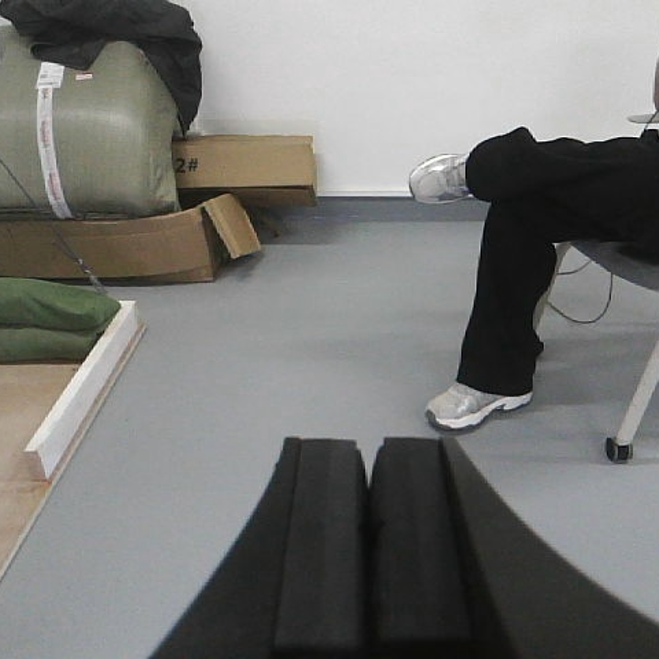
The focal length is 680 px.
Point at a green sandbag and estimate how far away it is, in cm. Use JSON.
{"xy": [2, 301], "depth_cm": 174.1}
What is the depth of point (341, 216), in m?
2.75
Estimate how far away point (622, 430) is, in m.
1.43
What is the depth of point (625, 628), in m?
0.08
